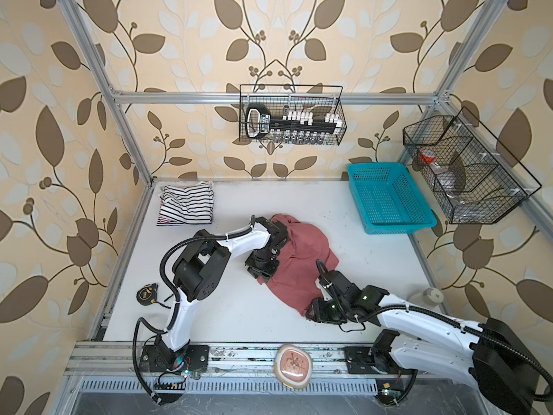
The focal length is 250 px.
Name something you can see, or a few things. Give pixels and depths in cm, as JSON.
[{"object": "pink round badge", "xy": [293, 365], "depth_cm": 71.9}]
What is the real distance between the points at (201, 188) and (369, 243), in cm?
72.7
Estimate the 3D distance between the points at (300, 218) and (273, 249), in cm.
29.5
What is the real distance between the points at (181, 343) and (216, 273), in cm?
25.8
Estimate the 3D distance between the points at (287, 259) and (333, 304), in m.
0.25
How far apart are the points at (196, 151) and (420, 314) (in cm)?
97.3
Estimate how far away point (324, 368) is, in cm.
74.3
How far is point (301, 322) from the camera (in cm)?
83.0
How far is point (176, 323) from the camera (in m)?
0.60
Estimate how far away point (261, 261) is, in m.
0.80
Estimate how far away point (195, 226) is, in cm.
105.5
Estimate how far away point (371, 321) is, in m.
0.60
